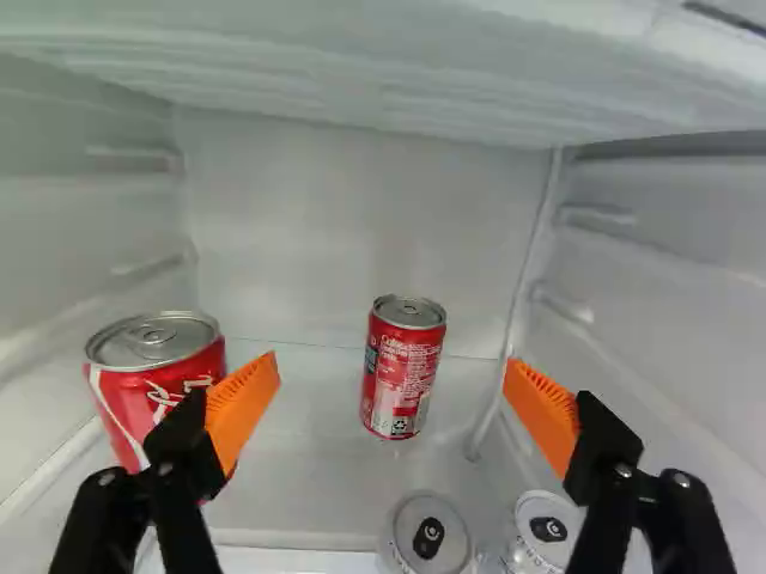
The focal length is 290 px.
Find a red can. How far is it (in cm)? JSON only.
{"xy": [403, 377], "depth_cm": 19.8}
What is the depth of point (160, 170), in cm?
24.5
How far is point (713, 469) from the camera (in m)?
0.15
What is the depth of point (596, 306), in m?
0.24
